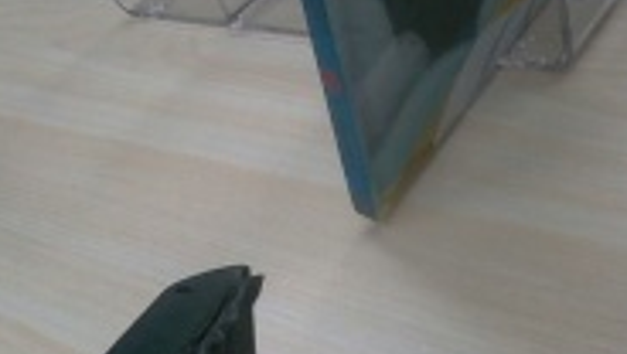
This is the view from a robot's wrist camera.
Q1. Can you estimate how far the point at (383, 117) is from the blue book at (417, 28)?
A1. 2.5 centimeters

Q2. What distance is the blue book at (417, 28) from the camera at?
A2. 19.8 centimeters

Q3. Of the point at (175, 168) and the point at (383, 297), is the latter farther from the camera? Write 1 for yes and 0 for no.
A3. 0

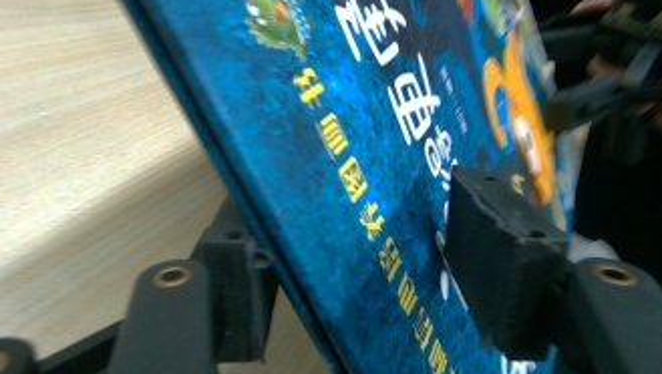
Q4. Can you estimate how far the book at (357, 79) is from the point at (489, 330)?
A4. 5.7 centimeters

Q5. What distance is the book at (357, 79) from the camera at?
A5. 9.4 centimeters

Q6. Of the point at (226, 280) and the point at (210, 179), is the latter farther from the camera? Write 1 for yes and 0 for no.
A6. 1

